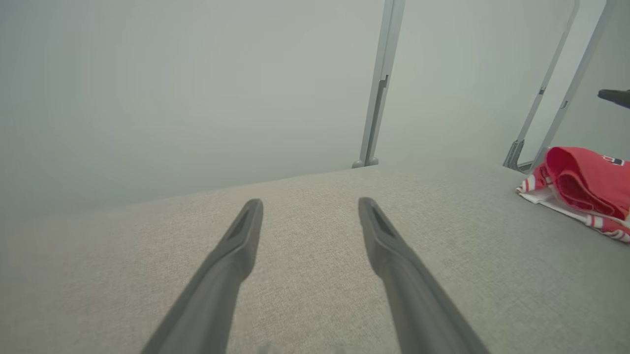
Q1. depth from camera for the spot at pixel (130, 41)
A1. 415 mm

Q2. What's the z-distance of the spot at pixel (329, 125) from the camera?
A2. 688 mm

Q3. camera to the spot at pixel (483, 117) distance pls
A3. 994 mm

Q4. Depth check: which is nearer the camera, the spot at pixel (288, 15) or the spot at pixel (129, 22)?
A4. the spot at pixel (129, 22)

Q5. Depth check: is the spot at pixel (167, 135) in front of the spot at pixel (378, 152) from the camera's point of view? (Y/N)
A5. Y

